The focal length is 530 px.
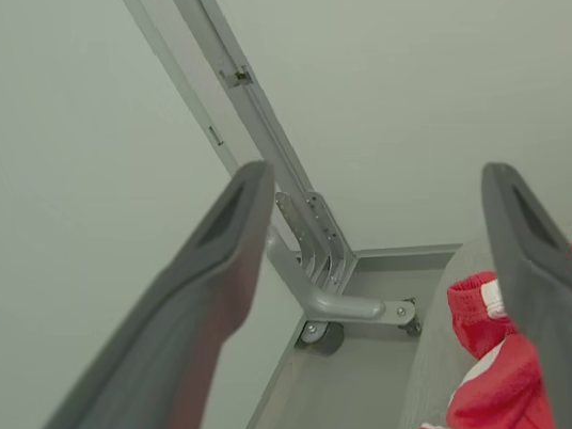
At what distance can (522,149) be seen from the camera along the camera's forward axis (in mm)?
662

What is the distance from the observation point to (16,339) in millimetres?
524

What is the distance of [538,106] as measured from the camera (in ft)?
2.016

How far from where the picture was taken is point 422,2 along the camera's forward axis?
585 millimetres

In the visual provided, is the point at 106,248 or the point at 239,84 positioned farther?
the point at 239,84

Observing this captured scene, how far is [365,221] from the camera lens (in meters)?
0.848

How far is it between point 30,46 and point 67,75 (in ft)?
0.152

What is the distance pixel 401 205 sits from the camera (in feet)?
2.621

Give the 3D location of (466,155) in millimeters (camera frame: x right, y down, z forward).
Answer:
(254, -82, 698)

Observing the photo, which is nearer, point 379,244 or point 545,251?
point 545,251

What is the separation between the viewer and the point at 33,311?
1.763 feet

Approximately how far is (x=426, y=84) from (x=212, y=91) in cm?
30.4

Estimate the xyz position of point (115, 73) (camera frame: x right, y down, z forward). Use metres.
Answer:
(-0.197, -0.167, 0.625)

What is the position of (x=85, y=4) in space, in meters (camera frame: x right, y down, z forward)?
(-0.223, -0.236, 0.592)

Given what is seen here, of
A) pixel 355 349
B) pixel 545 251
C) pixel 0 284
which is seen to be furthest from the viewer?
pixel 355 349

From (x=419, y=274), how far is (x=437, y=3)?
1.458ft

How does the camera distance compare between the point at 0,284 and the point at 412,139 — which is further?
the point at 412,139

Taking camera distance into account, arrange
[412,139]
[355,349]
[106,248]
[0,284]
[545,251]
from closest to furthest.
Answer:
1. [545,251]
2. [0,284]
3. [106,248]
4. [412,139]
5. [355,349]

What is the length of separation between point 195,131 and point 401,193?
0.316 metres

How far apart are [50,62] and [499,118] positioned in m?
0.532

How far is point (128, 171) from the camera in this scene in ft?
2.086

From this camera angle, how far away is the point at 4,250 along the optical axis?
20.40 inches

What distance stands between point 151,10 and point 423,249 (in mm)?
541
